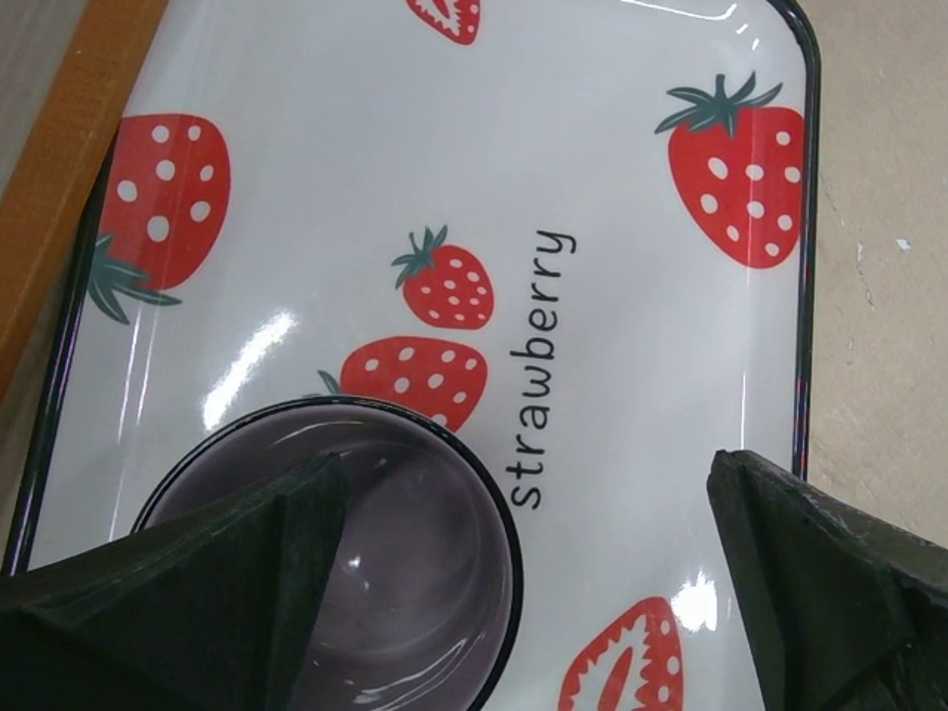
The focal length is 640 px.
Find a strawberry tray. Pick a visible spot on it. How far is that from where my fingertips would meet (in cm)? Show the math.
Where the fingertips would meet: at (531, 469), depth ≈ 14.8 cm
Strawberry tray: at (452, 211), depth ≈ 24.8 cm
Ahead = object depth - fingertip depth = 24.8 - 14.8 = 10.0 cm
Right of the fingertips ≈ -3.6 cm
Down from the fingertips ≈ -8.4 cm
Total distance = sqrt(ahead^2 + right^2 + down^2) = sqrt(10.0^2 + (-3.6)^2 + (-8.4)^2) = 13.5 cm
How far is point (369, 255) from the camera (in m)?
0.241
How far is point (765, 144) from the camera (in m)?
0.268
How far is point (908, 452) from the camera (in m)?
0.265
